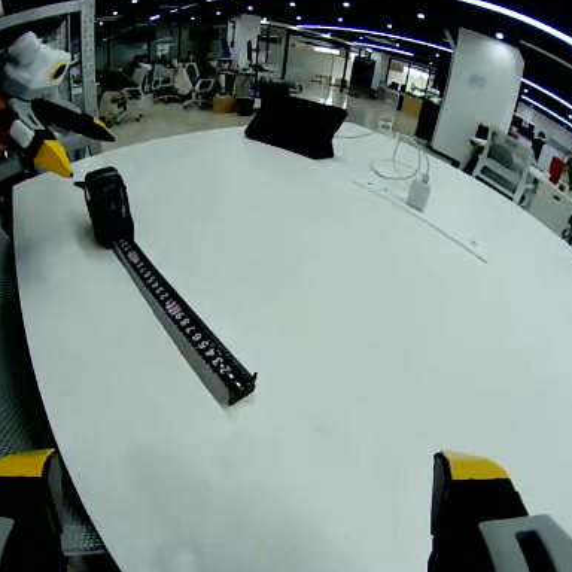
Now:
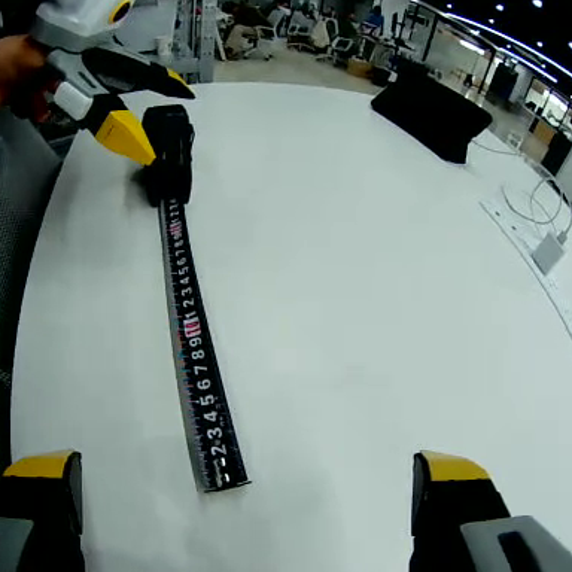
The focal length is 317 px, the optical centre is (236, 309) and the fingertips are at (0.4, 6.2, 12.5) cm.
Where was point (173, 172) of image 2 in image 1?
[118, 222]
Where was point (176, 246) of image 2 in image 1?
[139, 267]
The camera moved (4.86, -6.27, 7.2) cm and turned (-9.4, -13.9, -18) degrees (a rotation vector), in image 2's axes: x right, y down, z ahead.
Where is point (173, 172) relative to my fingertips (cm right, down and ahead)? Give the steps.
In image 1: (118, 222)
Lens distortion: large, but it mostly cancels out here
With the camera's turn undone = (118, 222) rotated by (9.4, 13.9, 18) degrees = (235, 148)
Parallax in x = 235 - 173 = 62 px
Pixels from centre = 235 - 236 = -1 px
Depth = (focal length * move right - pixels from centre * move ahead) / parallax = (317 * 4.86 - (-1) * 7.2) / 62 = (1540.62 - (-7.2)) / 62 = 1547.82 / 62 = 25.0 cm
Right of the camera ≈ -5.4 cm
Down from the camera ≈ -11.8 cm
Offset = (right, down, depth) - fingertips = (-5.4, -11.8, 25.0) - (0.4, 6.2, 12.5) = (-5.8, -18.0, 12.5) cm
Between the fingers? no
